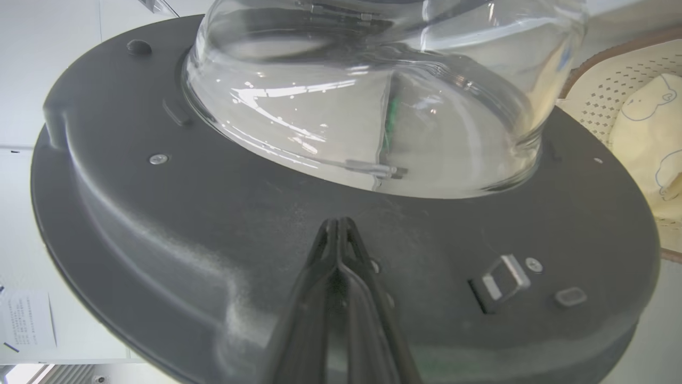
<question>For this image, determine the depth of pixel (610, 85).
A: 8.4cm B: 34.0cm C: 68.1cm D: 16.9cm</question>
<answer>B: 34.0cm</answer>
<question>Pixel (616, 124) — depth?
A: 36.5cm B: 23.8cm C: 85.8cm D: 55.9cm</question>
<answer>A: 36.5cm</answer>
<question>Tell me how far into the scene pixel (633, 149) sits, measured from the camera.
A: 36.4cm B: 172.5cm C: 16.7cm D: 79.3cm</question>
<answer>A: 36.4cm</answer>
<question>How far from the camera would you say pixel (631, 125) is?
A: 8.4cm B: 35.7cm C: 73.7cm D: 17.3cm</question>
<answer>B: 35.7cm</answer>
